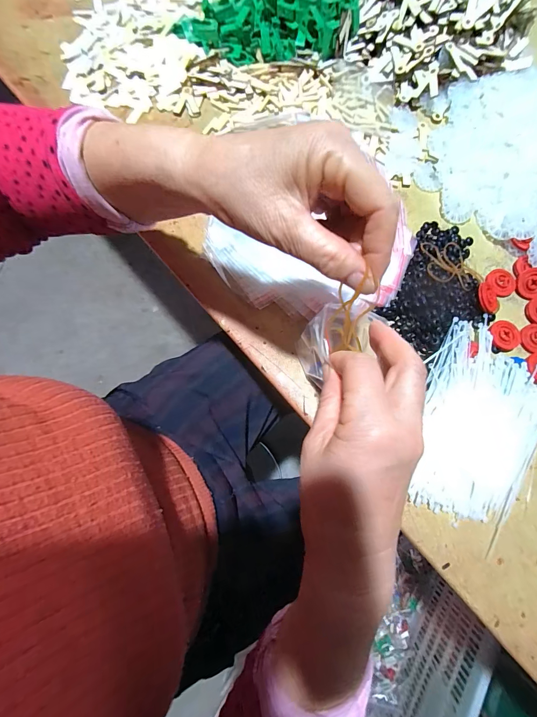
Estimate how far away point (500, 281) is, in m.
0.352
